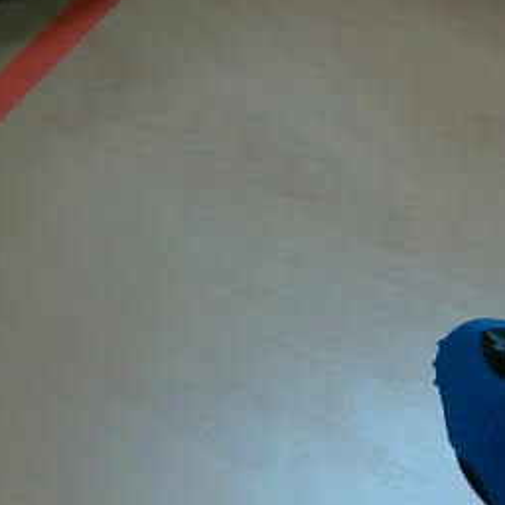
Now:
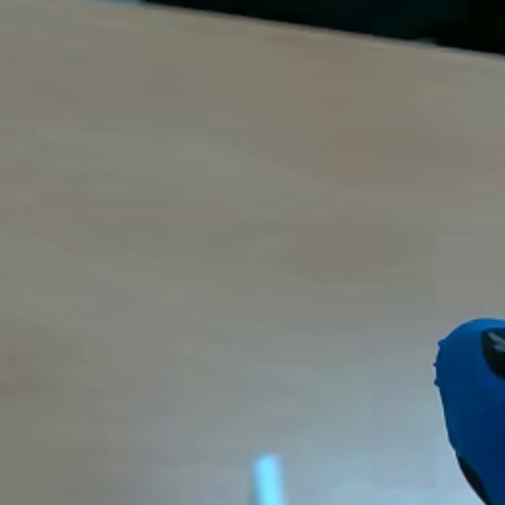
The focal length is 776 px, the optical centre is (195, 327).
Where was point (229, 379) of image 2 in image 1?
[465, 240]
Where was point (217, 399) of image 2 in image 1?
[453, 252]
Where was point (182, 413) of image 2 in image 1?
[422, 254]
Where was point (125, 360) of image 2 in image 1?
[381, 196]
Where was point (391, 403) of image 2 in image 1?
out of view
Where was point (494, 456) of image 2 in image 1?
on the gripper
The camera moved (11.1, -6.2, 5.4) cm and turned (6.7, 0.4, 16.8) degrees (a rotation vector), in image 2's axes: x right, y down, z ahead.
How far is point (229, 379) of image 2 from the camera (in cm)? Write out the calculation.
Same point in image 1: (465, 240)
Lens distortion: small
Corrected for the turn = (465, 240) rotated by (-6.7, -0.4, -16.8) degrees = (433, 258)
Parallax in x = 433 - 229 = 204 px
Pixels from centre = 433 - 195 = 238 px
Depth = (focal length × move right - pixels from centre × move ahead) / parallax = (776 × 11.1 - 238 × 5.4) / 204 = (8613.6 - 1285.2) / 204 = 7328.4 / 204 = 35.9 cm
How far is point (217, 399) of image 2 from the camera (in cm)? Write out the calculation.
Same point in image 1: (453, 252)
Lens distortion: small
Corrected for the turn = (453, 252) rotated by (-6.7, -0.4, -16.8) degrees = (425, 272)
Parallax in x = 425 - 217 = 208 px
Pixels from centre = 425 - 195 = 230 px
Depth = (focal length × move right - pixels from centre × move ahead) / parallax = (776 × 11.1 - 230 × 5.4) / 208 = (8613.6 - 1242) / 208 = 7371.6 / 208 = 35.4 cm
